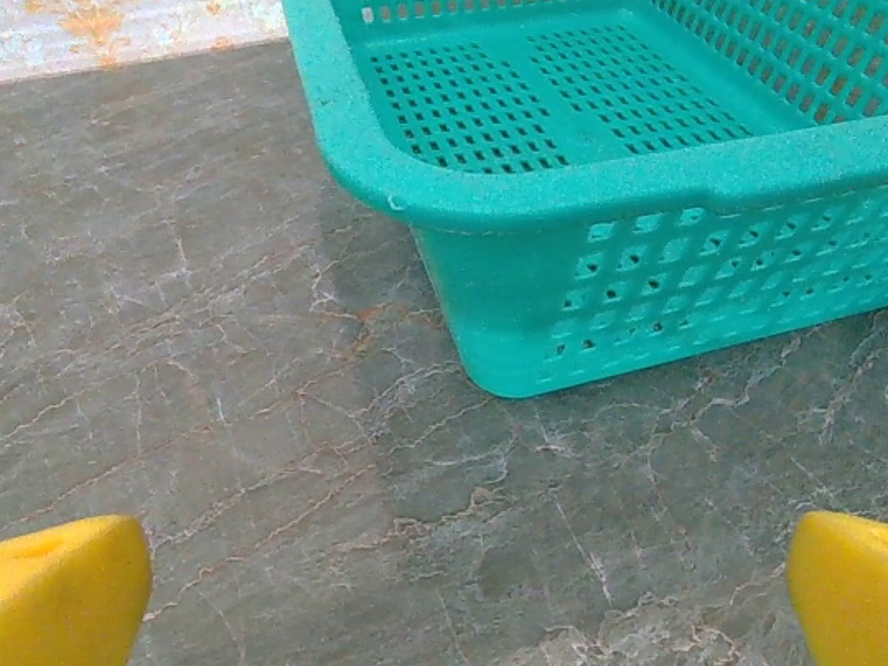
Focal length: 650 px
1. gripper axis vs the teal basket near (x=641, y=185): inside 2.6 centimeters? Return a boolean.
false
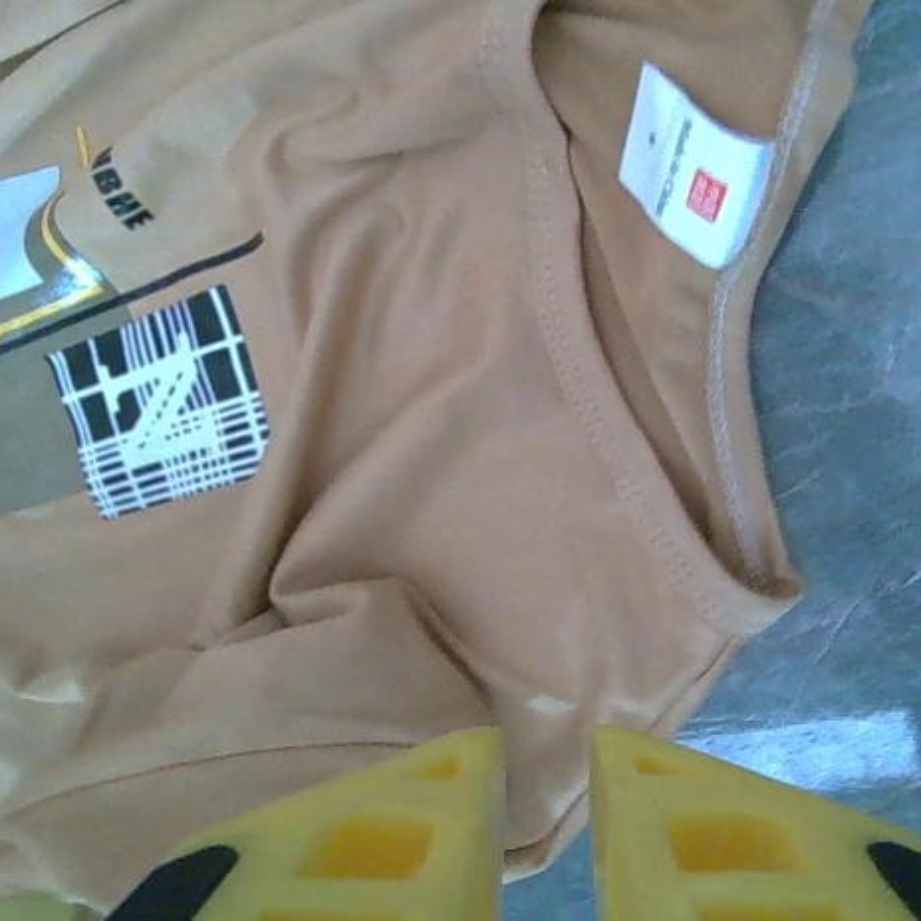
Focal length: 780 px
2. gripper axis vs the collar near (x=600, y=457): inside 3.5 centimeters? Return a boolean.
true
